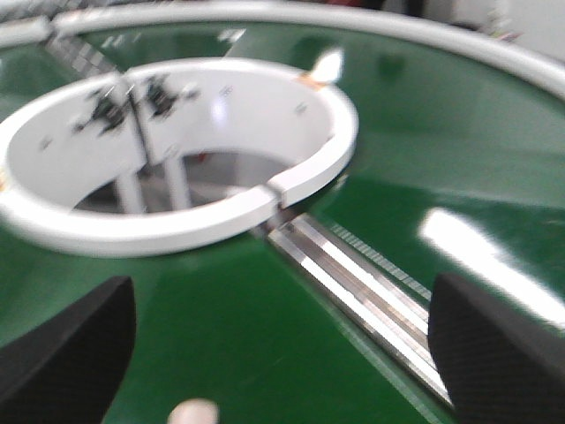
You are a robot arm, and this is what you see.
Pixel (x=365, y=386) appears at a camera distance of four hundred thirty-five millimetres.
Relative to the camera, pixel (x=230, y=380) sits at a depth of four hundred forty-one millimetres.
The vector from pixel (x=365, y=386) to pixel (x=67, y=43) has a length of one thousand two hundred forty-three millimetres.
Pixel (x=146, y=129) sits one thousand thirty-four millimetres from the camera.
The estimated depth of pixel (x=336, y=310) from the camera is five hundred ten millimetres.
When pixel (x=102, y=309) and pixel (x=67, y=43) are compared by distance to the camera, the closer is pixel (x=102, y=309).
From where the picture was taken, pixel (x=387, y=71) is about one thousand ninety-seven millimetres away.
